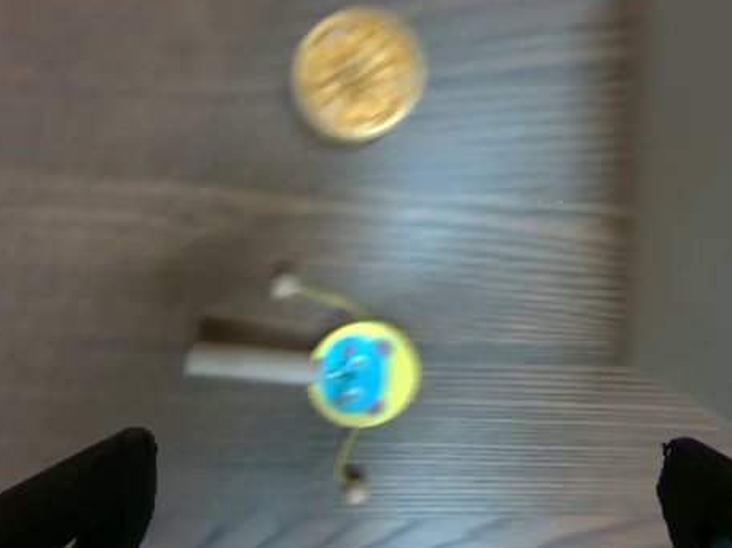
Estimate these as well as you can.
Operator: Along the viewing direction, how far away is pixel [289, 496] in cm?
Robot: 25.7
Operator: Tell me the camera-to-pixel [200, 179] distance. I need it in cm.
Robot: 23.9
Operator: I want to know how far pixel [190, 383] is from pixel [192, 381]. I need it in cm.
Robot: 0.1
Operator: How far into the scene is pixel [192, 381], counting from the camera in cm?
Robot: 24.9
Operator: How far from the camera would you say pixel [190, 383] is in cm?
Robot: 24.9
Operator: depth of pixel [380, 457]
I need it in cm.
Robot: 25.6
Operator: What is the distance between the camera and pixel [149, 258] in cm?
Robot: 24.3
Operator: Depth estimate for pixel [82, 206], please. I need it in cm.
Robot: 23.9
